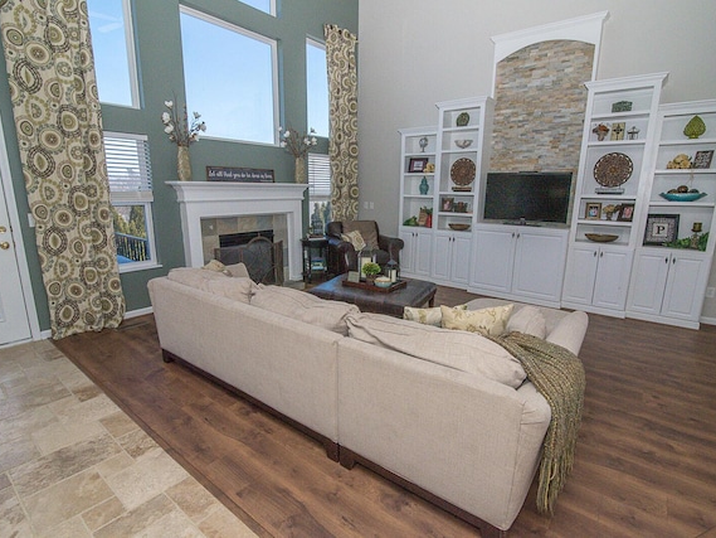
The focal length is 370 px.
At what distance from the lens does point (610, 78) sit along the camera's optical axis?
412 centimetres

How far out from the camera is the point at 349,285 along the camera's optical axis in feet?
12.0

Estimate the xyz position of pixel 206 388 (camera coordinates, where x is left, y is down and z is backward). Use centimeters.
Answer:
(110, 87, -270)

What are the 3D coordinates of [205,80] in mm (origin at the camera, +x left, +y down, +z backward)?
(1850, -2296, -4519)

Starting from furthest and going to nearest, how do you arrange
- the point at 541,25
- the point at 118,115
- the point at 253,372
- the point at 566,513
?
the point at 541,25 → the point at 118,115 → the point at 253,372 → the point at 566,513

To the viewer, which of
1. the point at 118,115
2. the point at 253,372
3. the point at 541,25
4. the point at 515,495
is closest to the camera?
the point at 515,495

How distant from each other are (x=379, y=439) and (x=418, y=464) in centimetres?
21

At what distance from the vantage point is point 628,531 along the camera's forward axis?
1575 mm

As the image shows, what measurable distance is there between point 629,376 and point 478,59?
14.3ft

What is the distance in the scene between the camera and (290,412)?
2.14 m

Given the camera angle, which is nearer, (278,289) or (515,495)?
(515,495)

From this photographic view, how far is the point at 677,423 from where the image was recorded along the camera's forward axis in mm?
2315

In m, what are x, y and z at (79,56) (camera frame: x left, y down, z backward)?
(2.49, -1.91, -3.35)

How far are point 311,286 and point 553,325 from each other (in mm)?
3571

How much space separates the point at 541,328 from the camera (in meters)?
2.00

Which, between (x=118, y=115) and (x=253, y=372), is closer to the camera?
(x=253, y=372)

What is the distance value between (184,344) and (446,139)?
171 inches

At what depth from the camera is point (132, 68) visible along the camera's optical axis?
3845 millimetres

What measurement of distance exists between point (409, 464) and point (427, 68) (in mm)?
5580

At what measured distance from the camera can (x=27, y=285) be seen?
11.2 ft

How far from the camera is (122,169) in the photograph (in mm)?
3868

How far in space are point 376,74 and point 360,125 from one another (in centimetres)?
83
